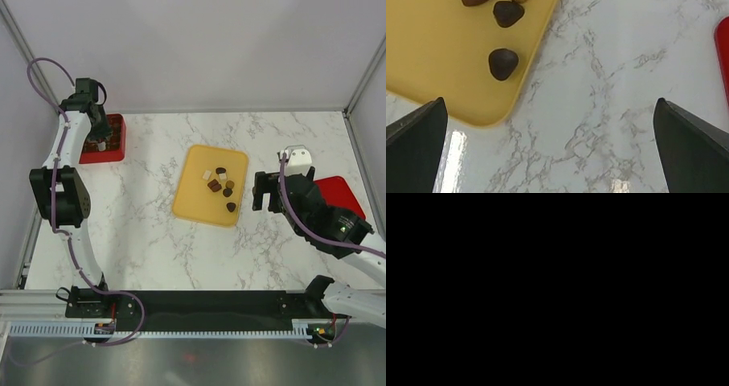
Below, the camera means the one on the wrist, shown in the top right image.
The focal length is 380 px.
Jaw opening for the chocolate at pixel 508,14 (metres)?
0.032 m
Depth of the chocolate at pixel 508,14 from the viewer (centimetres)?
41.3 cm
